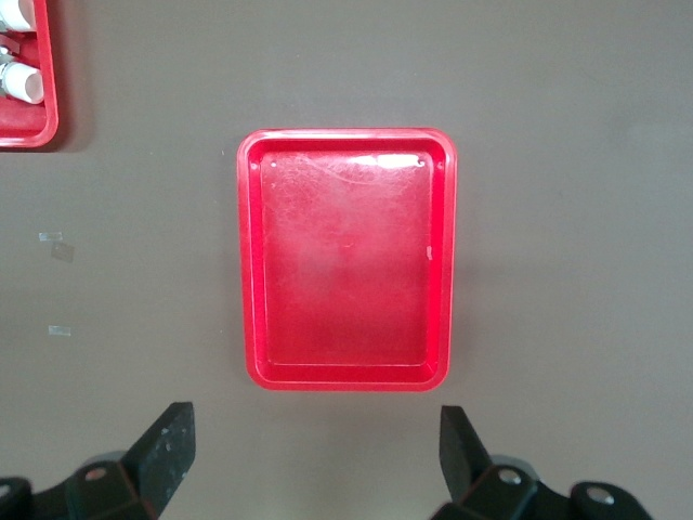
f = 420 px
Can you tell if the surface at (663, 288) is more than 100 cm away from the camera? Nope
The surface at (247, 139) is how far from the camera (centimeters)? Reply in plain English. Measured from the camera, the surface at (247, 139) is 50.4 cm away.
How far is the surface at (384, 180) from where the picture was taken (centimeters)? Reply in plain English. In this image, the depth of the surface at (384, 180) is roughly 53.5 cm.
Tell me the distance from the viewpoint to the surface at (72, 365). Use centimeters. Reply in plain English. The surface at (72, 365) has a depth from the camera of 59.3 cm.
